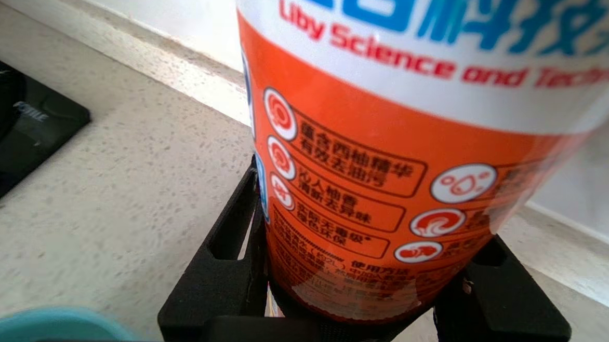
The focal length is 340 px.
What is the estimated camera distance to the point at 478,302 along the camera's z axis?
7.6cm

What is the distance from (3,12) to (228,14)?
0.914 feet

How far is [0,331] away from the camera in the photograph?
135 mm

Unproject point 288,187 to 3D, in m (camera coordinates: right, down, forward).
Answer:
(-0.003, 0.003, 0.067)

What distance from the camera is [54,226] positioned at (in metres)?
0.229

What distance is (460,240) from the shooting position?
0.214 feet

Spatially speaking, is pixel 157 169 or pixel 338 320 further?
pixel 157 169

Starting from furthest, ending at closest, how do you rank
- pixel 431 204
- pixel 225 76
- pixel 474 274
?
pixel 225 76, pixel 474 274, pixel 431 204

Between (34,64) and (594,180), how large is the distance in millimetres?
424

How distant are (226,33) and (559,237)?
255 millimetres

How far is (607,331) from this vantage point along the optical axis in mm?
200

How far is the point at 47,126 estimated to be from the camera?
10.47 inches

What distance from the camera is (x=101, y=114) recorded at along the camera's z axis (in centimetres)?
28.3

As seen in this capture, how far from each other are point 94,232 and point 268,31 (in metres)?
0.235

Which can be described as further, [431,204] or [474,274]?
[474,274]

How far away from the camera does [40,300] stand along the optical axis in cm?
19.9

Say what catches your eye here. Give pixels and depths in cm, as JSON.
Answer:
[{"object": "orange detergent bottle", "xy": [395, 156], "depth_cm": 5.0}]

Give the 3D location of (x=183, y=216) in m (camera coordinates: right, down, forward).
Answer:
(-0.085, 0.032, 0.240)
